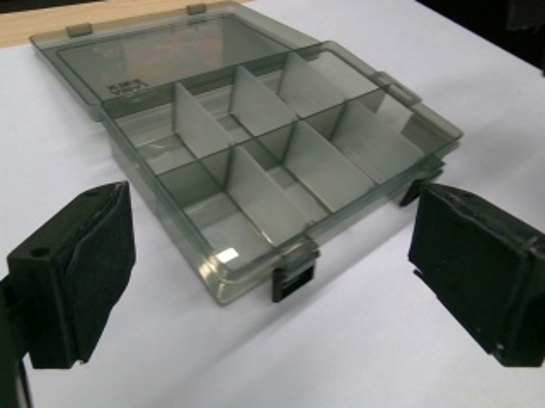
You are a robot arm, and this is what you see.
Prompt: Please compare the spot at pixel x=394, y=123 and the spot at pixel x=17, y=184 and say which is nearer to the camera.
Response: the spot at pixel x=17, y=184

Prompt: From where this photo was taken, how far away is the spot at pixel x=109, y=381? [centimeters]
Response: about 15.4 centimetres

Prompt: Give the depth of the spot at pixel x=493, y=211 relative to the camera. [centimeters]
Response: about 8.7 centimetres

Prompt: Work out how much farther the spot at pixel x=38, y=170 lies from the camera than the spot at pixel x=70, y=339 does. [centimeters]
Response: about 14.6 centimetres

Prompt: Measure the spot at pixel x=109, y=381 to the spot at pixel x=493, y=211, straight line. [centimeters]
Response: about 15.7 centimetres

